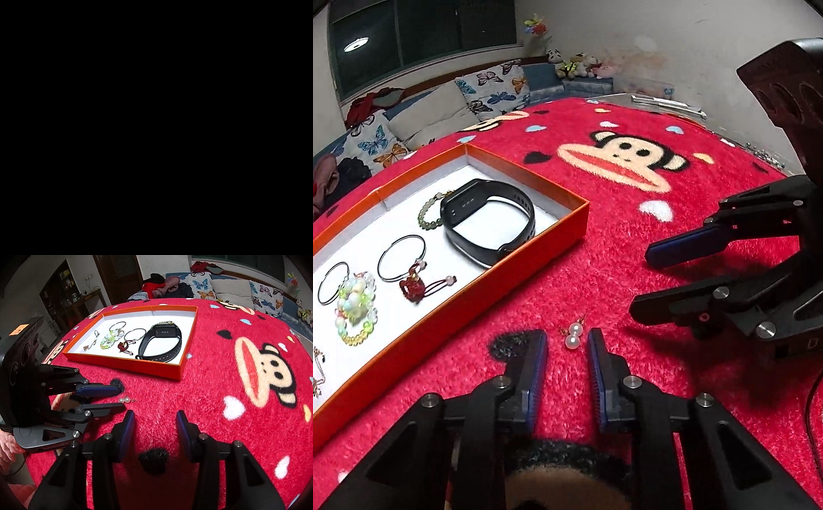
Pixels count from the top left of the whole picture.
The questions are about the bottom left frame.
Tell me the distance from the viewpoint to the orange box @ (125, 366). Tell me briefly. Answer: Roughly 17.1 centimeters from the viewpoint.
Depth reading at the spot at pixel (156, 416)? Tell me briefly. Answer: Around 13.6 centimeters.
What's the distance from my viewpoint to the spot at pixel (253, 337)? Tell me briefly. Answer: 17.6 centimeters.
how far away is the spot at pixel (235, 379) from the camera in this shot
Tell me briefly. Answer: I'd estimate 14.1 centimeters.
